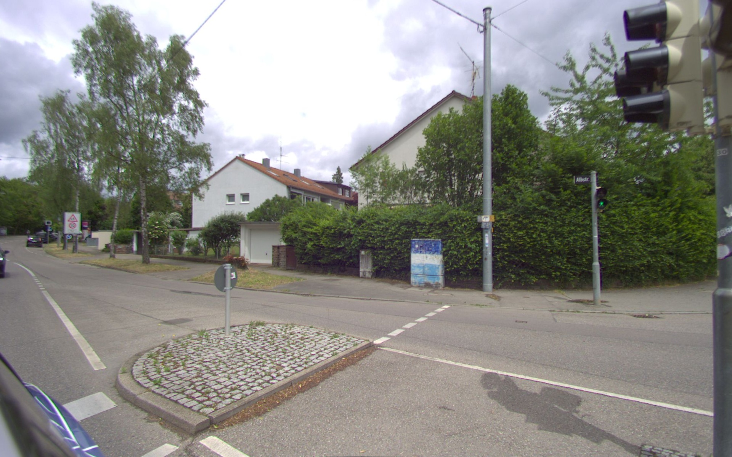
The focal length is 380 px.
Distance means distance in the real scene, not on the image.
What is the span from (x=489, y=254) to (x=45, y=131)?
4194 centimetres

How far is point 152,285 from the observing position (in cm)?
1433

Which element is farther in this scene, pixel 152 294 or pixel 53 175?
pixel 53 175

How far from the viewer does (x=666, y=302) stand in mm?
10196

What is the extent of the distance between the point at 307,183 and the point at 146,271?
3221 cm

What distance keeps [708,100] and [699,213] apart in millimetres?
13364

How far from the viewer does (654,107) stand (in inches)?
92.1

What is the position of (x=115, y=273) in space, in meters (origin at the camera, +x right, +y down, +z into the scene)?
(-12.77, 2.36, 19.86)

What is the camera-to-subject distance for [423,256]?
43.8 feet

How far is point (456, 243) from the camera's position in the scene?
1297cm

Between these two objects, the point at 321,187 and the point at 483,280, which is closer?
the point at 483,280

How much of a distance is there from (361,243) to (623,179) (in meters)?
9.48

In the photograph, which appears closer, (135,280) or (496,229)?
(496,229)

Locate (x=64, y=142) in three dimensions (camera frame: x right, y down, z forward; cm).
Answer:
(-2848, -796, 3661)

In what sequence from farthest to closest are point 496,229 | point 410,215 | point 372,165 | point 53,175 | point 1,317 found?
point 53,175 > point 372,165 > point 410,215 > point 496,229 > point 1,317

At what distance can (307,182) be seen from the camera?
172 ft

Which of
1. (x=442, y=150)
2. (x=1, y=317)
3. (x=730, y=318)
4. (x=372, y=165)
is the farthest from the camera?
(x=372, y=165)

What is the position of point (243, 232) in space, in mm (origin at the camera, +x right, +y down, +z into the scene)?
(-7244, 292, 23573)

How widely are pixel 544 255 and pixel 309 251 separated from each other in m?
9.75

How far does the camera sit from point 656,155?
1343 cm

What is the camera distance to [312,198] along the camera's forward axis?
1709 inches

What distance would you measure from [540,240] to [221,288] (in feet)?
35.5

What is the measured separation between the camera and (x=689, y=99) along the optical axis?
2.27 metres
